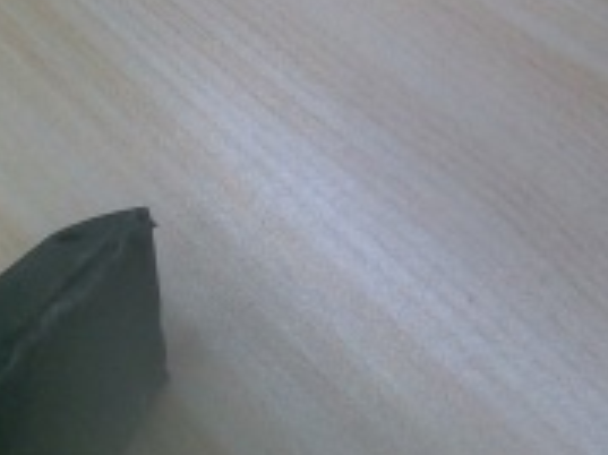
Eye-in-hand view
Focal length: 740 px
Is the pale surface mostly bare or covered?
The surface in view is mostly bare.
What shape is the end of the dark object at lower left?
Wedge-like, with a pointed corner
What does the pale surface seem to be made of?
Wood or wood-look laminate
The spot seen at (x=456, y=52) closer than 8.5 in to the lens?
Yep
